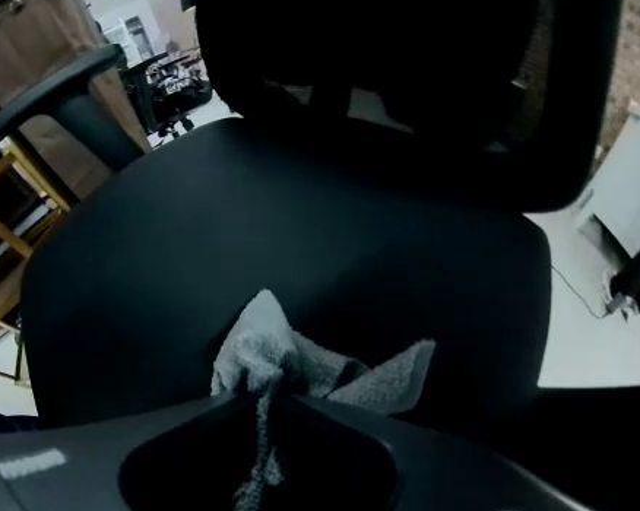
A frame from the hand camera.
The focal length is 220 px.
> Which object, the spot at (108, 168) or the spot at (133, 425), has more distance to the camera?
spot at (108, 168)
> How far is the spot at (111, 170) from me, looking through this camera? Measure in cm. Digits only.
47.5
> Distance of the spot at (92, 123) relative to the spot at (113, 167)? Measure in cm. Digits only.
14.9
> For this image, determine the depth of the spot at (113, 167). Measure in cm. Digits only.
47.2
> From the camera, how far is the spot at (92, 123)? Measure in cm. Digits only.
35.9
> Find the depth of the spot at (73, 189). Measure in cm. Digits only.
38.5
